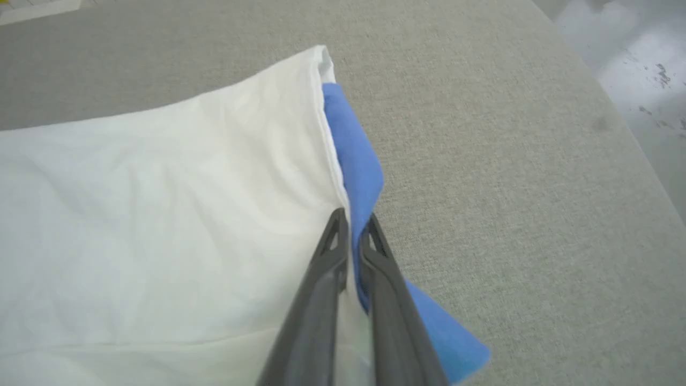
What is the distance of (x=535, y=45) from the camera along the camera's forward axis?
231 mm

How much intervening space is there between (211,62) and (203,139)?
8.4 cm

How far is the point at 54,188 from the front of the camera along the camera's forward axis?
150mm

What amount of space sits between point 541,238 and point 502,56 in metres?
0.160

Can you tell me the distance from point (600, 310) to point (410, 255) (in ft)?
0.352

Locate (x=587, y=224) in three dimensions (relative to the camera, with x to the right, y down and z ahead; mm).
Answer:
(150, 20, 158)

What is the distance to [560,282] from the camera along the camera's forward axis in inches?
5.68

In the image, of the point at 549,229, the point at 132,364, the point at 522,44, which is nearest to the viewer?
the point at 132,364

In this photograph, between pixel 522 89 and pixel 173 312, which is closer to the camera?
pixel 173 312

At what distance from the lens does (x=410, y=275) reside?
0.473ft

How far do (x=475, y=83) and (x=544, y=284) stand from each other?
0.491 feet

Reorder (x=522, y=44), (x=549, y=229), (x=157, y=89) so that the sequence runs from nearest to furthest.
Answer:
(x=549, y=229) < (x=157, y=89) < (x=522, y=44)

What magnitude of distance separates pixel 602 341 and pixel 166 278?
23.2 cm

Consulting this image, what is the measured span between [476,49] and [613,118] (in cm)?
11.8

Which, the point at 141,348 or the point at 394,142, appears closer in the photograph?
the point at 141,348

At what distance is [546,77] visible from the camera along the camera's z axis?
0.699 ft

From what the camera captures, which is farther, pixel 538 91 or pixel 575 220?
pixel 538 91

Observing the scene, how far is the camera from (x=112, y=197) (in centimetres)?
15.0

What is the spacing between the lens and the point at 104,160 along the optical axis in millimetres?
158

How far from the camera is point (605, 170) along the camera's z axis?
0.174m

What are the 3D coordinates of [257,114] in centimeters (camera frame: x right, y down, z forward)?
(-5.3, -4.9, 16.4)

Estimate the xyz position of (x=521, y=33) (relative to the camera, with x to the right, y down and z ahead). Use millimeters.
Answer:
(165, -148, 238)

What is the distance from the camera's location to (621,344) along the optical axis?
0.131 meters
